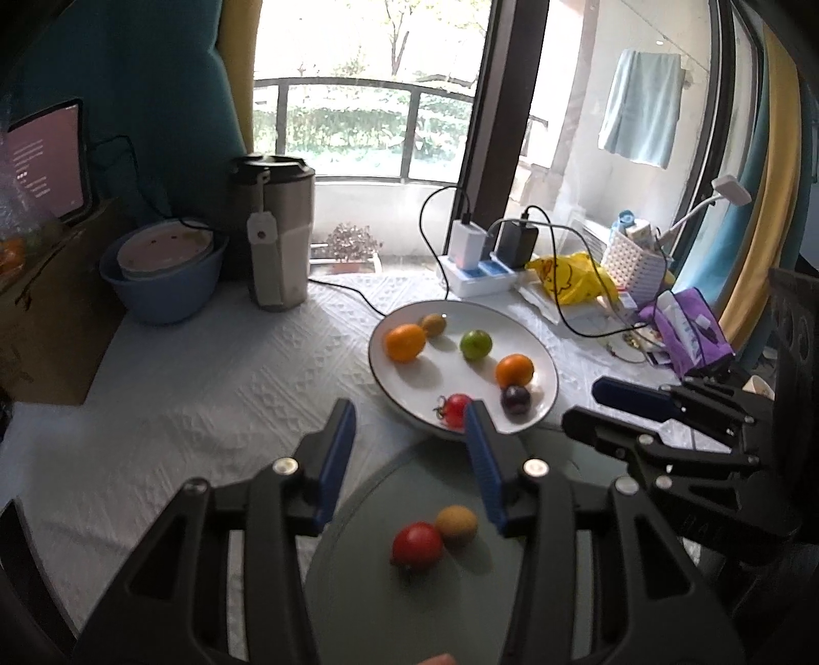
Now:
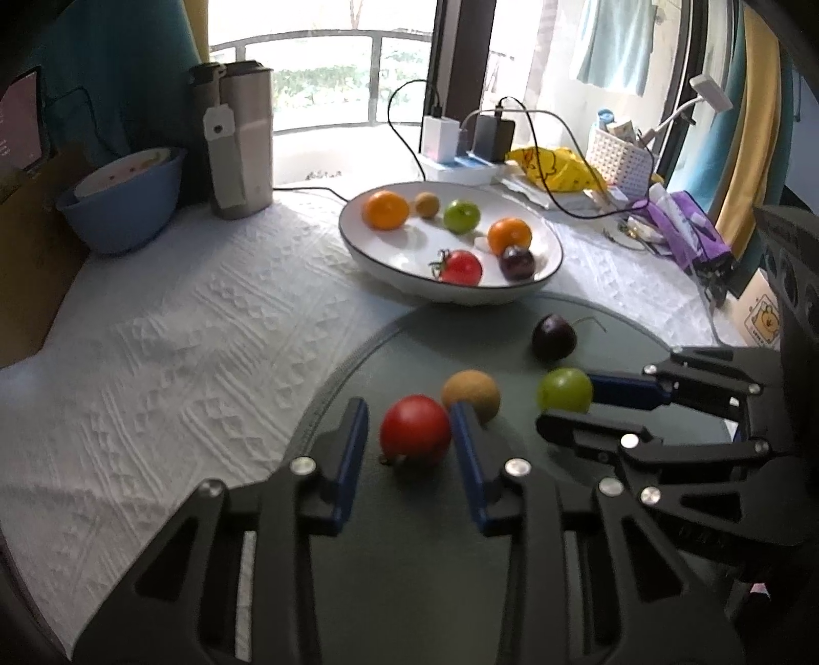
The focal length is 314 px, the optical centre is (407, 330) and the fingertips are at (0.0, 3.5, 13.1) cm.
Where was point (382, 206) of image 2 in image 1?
[401, 342]
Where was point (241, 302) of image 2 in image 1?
[280, 411]
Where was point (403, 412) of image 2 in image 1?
[409, 534]
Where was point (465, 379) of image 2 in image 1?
[453, 515]
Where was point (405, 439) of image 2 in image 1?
[410, 555]
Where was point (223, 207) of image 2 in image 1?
[262, 304]
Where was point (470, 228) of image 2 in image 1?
[482, 356]
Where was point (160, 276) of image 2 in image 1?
[203, 364]
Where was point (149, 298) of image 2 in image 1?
[194, 385]
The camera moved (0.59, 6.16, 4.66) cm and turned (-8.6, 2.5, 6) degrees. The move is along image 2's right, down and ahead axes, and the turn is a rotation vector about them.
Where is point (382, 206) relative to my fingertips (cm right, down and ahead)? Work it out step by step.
Same point in image 1: (401, 342)
Lens distortion: too large to triangulate
Depth ≈ 24.2 cm
Right of the camera ≈ -2.0 cm
Down from the camera ≈ -10.1 cm
From the fingertips = (right, down, depth) - fingertips = (-2.0, -10.1, 24.2) - (0.0, 3.5, 13.1) = (-2.0, -13.6, 11.1) cm
Between the fingers? no
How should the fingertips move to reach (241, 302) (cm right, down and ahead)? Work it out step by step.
Same point in image 1: (280, 411)
Lens distortion: too large to triangulate
Depth ≈ 19.4 cm
Right of the camera ≈ -11.4 cm
Down from the camera ≈ -1.9 cm
From the fingertips = (right, down, depth) - fingertips = (-11.4, -1.9, 19.4) - (0.0, 3.5, 13.1) = (-11.4, -5.4, 6.3) cm
Between the fingers? no
